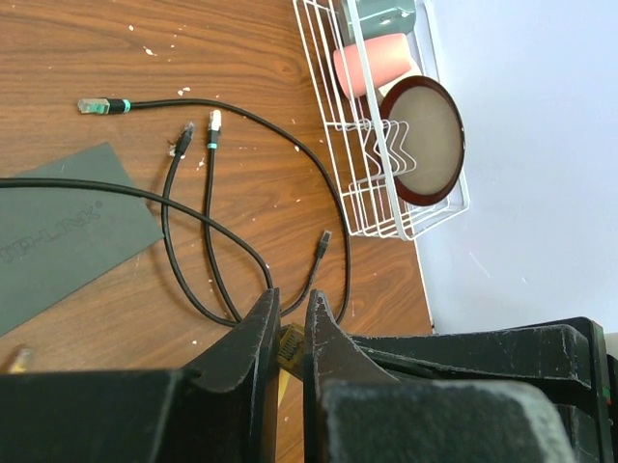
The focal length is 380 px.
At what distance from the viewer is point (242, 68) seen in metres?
0.49

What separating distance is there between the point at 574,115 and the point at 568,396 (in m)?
0.62

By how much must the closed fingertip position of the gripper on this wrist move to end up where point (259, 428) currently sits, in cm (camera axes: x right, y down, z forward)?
(-0.2, 1.1, -8.0)

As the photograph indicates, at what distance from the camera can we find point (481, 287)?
750 millimetres

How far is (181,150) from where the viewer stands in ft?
1.29

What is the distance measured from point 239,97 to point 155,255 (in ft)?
0.75

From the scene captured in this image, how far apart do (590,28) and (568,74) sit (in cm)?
6.6

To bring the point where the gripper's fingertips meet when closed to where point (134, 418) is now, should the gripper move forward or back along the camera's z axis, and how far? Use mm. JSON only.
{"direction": "back", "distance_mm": 118}

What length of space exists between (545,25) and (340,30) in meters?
0.33

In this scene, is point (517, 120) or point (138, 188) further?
point (517, 120)

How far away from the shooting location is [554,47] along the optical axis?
0.60m

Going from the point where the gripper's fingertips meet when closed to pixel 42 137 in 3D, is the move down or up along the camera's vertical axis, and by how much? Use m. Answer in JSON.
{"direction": "up", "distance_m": 0.108}

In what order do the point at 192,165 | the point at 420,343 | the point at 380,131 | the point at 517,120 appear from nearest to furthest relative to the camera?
the point at 420,343 < the point at 192,165 < the point at 380,131 < the point at 517,120

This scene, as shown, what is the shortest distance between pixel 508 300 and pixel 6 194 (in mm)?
765

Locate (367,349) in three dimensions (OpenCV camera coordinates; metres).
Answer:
(0.023, 0.051, 0.167)

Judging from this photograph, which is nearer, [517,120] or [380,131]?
[380,131]

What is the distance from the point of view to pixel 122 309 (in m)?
0.35

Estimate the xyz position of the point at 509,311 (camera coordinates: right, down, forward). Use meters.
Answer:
(0.376, 0.148, 0.723)

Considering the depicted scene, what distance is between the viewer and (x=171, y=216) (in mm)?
398

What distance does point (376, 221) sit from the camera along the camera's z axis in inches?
24.40

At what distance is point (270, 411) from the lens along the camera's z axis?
8.8 cm

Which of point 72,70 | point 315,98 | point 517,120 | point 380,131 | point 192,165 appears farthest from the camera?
point 517,120

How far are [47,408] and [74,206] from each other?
0.34 m

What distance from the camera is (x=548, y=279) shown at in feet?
2.19

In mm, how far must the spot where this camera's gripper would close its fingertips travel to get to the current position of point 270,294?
17

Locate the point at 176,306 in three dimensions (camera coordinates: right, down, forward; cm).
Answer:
(-14.5, 7.5, 39.1)
